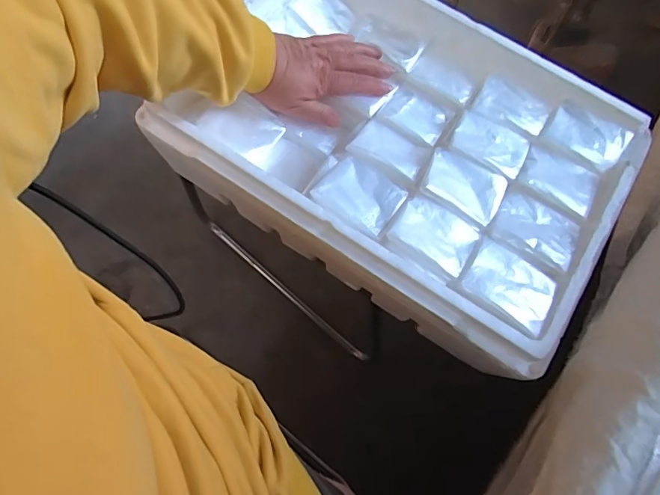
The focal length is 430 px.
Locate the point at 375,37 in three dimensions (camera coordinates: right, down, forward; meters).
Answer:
(0.053, -0.248, 0.505)

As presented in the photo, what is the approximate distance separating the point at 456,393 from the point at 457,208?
48.1 centimetres

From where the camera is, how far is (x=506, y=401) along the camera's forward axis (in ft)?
2.412

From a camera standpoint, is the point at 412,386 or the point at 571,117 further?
the point at 412,386

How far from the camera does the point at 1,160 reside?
17.3cm

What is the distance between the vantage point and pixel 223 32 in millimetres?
359

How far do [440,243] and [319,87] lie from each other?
8.20 inches

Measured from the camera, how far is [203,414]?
0.936ft

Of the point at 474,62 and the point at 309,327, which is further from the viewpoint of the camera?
the point at 309,327

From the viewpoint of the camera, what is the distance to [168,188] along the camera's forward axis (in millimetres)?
968

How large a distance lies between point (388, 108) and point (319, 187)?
137 millimetres

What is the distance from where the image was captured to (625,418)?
1.011 ft

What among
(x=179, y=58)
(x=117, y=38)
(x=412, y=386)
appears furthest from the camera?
(x=412, y=386)

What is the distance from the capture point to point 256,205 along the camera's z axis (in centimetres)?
42.9

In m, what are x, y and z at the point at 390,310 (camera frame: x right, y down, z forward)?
(0.070, 0.073, 0.493)

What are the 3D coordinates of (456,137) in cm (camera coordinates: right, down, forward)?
(13.6, -11.8, 45.9)

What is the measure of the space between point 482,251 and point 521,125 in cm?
16.9

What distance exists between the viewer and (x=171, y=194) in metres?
0.967

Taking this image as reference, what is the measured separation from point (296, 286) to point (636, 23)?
122.0 centimetres

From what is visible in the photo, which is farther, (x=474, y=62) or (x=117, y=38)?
(x=474, y=62)

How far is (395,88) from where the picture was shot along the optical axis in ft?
1.605

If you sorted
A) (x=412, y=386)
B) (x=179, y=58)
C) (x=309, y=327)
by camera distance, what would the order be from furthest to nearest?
(x=309, y=327) > (x=412, y=386) > (x=179, y=58)

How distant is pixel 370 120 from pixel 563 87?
217 millimetres
